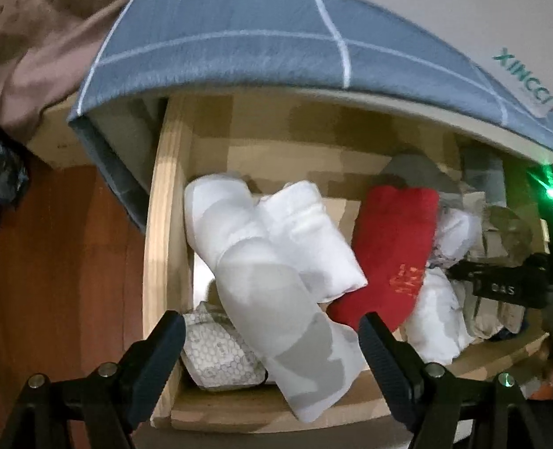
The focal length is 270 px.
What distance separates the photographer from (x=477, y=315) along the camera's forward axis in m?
0.19

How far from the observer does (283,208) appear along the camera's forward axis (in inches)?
7.01

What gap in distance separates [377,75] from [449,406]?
12.1 cm

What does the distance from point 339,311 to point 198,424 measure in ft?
0.39

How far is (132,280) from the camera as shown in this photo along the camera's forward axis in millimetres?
492

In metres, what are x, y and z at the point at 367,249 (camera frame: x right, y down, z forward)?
(0.064, 0.018, 0.185)

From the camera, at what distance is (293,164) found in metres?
0.24

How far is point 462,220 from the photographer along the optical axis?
17.7 cm

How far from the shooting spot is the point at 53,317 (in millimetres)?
443

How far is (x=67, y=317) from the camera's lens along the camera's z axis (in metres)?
0.45

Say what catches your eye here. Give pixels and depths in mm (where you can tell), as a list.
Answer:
- red roll [391,252]
- white roll [276,287]
- open drawer [162,216]: 152 mm

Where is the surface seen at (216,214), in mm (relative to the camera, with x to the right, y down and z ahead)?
(-36, -6, 162)

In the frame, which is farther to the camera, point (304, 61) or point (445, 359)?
point (445, 359)

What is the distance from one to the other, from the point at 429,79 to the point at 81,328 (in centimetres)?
67.2

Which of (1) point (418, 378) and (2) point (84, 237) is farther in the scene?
(2) point (84, 237)

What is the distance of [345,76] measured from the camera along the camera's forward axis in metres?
0.10

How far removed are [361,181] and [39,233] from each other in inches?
28.05

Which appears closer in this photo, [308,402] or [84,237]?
[308,402]
